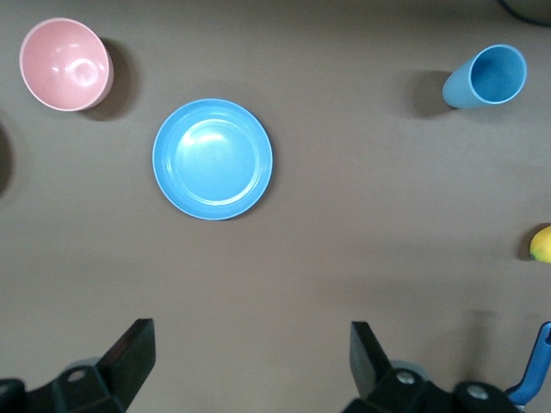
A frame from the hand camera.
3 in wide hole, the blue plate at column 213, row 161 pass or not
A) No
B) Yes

A) No

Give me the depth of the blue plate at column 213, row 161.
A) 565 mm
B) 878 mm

A) 565 mm

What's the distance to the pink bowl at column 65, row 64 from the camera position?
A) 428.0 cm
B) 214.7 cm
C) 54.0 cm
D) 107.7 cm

C) 54.0 cm

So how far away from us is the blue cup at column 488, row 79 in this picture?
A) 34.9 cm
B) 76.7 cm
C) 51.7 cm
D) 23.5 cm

C) 51.7 cm

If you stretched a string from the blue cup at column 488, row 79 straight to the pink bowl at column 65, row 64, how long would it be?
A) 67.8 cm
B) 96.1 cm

A) 67.8 cm

